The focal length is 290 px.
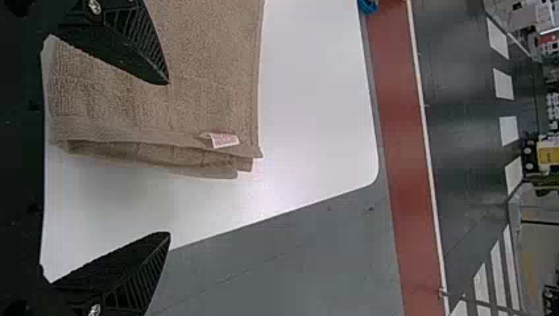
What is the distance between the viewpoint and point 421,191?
261.8 centimetres

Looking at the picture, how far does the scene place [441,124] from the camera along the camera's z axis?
3141 mm

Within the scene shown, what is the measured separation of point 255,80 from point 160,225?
7.16 inches

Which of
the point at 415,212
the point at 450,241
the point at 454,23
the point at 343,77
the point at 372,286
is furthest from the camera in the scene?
the point at 454,23

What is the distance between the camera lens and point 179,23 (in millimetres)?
275

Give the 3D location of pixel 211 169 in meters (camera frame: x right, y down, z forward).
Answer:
(-0.068, 0.012, 0.271)

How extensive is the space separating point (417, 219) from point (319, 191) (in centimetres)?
244.9

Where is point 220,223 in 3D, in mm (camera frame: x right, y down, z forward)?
(-64, 67, 289)

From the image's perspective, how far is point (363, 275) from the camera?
1.863 metres

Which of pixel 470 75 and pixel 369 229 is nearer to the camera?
pixel 369 229

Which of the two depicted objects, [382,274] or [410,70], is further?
[410,70]

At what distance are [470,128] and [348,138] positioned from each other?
4.321 meters

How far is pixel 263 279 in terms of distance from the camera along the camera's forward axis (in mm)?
1299

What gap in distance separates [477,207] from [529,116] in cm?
672.7

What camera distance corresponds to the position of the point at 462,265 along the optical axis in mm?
3264

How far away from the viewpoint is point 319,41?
1.387ft

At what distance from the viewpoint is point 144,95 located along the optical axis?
0.797 ft

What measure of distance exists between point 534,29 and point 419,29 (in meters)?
9.299

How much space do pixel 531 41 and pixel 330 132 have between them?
40.865ft

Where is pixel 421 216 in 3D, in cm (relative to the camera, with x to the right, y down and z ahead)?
(124.1, 54.1, 257.4)

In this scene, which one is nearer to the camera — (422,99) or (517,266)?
(422,99)

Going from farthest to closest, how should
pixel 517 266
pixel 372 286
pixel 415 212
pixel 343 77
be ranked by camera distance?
pixel 517 266, pixel 415 212, pixel 372 286, pixel 343 77

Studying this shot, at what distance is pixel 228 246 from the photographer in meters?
1.189
